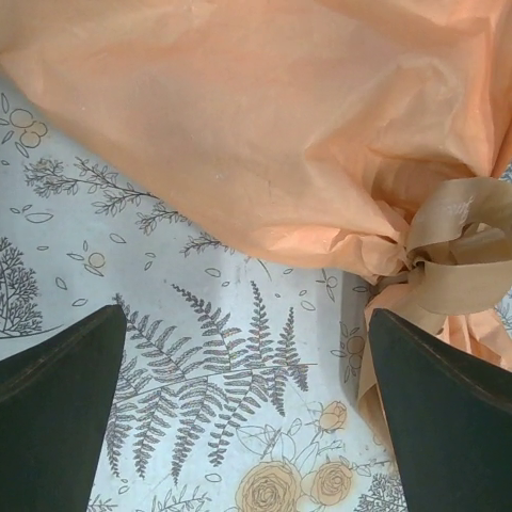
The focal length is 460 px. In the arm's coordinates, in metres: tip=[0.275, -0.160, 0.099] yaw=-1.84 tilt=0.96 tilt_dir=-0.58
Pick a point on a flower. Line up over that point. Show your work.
Flower: at (268, 493)
Spot straight below the gripper: (179, 302)
Error right in the picture ≈ 0.050 m
Error up in the picture ≈ -0.107 m
Picture right, in the arm's axes = (cos(yaw), sin(yaw)) = (cos(-1.84), sin(-1.84)) = (-0.266, -0.964)
Picture up, in the arm's axes = (-sin(yaw), cos(yaw)) = (0.964, -0.266)
Move = error right · picture right + error up · picture up = 0.050 · (-0.266, -0.964) + (-0.107) · (0.964, -0.266) = (-0.116, -0.020) m
New position = tip + move = (0.275, -0.160) + (-0.116, -0.020) = (0.159, -0.180) m
Distance to move = √((-0.116)² + (-0.020)²) = 0.118 m
Already lined up (within 0.02 m)? 0.118 ≥ 0.02, so no
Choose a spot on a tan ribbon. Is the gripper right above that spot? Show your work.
Tan ribbon: at (475, 232)
Spot straight below the gripper: (179, 302)
Error right in the picture ≈ 0.120 m
Error up in the picture ≈ 0.033 m
Picture right, in the arm's axes = (cos(yaw), sin(yaw)) = (cos(-1.84), sin(-1.84)) = (-0.266, -0.964)
Picture up, in the arm's axes = (-sin(yaw), cos(yaw)) = (0.964, -0.266)
Move = error right · picture right + error up · picture up = 0.120 · (-0.266, -0.964) + 0.033 · (0.964, -0.266) = (0.000, -0.124) m
New position = tip + move = (0.275, -0.160) + (0.000, -0.124) = (0.275, -0.284) m
Distance to move = √(0.000² + (-0.124)²) = 0.124 m
Lined up (within 0.02 m)? 0.124 ≥ 0.02, so no
